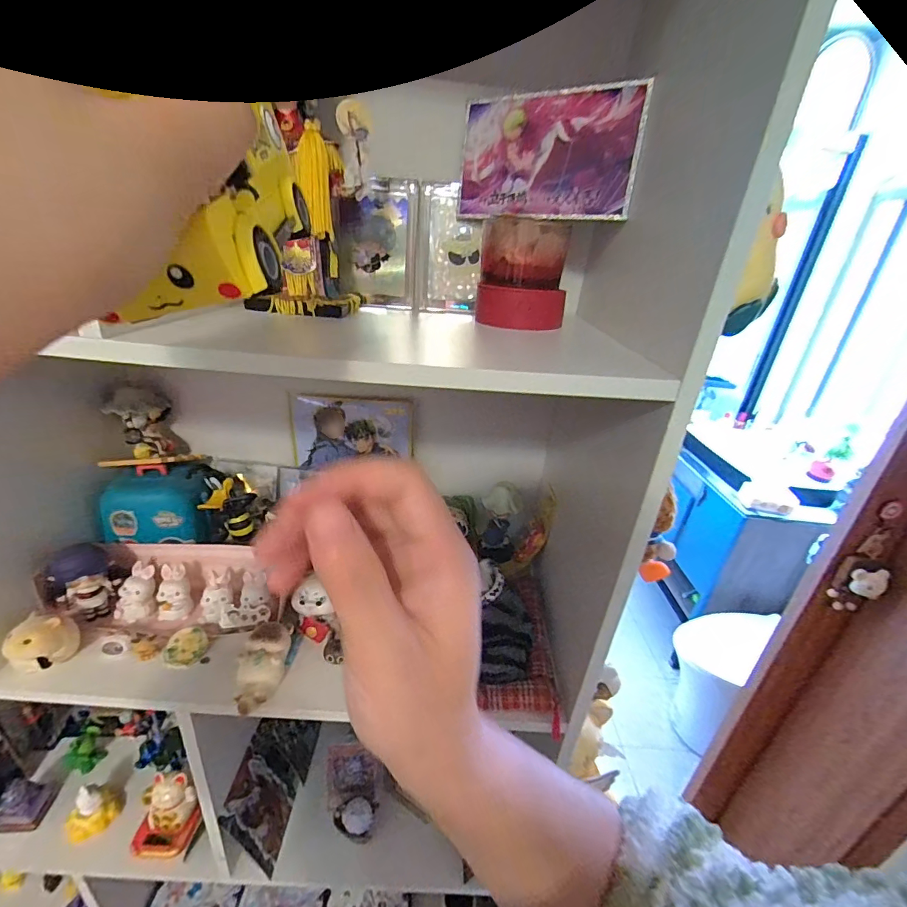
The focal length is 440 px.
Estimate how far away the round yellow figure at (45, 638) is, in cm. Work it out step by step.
Edge pixels: (0, 646), (80, 646)
True size: about 6.7 cm
Size in pixels = 80 - 0 = 80 px
Distance from the camera = focal length * true size / size in pixels = 440 * 6.7 / 80 = 36.9 cm
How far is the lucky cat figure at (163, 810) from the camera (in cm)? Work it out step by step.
Edge pixels: (183, 771), (158, 859)
True size: about 10.5 cm
Size in pixels = sqrt((183 - 158)^2 + (859 - 771)^2) = 91 px
Distance from the camera = focal length * true size / size in pixels = 440 * 10.5 / 91 = 50.8 cm
